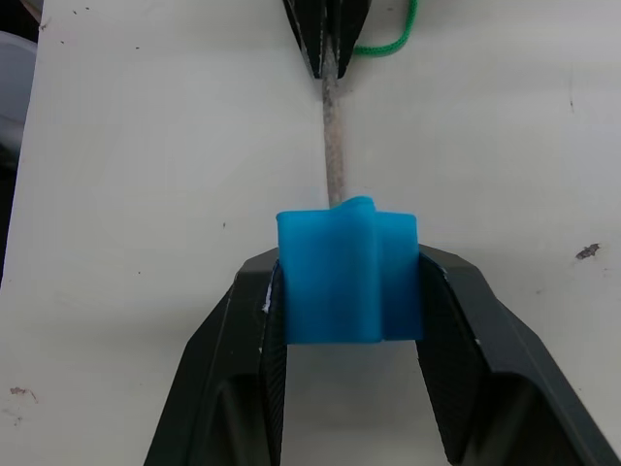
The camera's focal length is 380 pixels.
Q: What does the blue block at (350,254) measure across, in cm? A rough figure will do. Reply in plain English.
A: For the blue block at (350,254), the width is 3 cm.
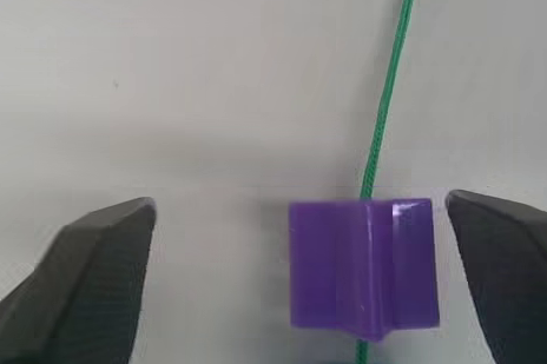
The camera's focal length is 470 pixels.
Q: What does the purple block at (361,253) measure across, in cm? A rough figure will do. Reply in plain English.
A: For the purple block at (361,253), the width is 3 cm.
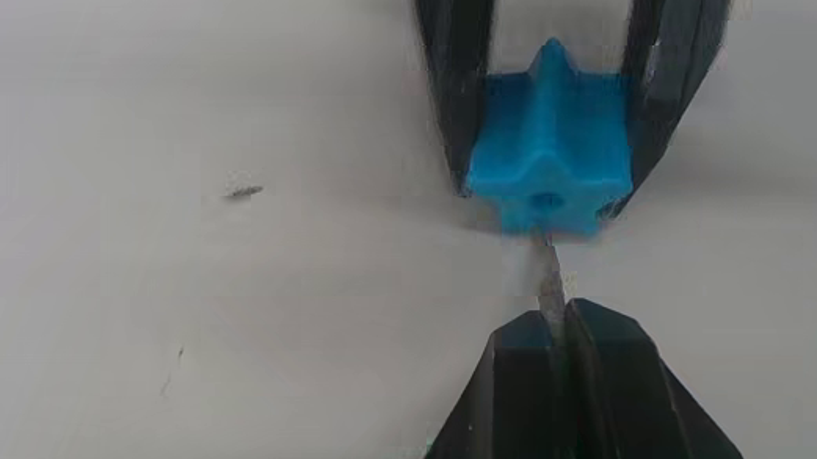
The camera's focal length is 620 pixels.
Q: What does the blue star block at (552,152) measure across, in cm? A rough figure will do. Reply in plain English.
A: For the blue star block at (552,152), the width is 3 cm.
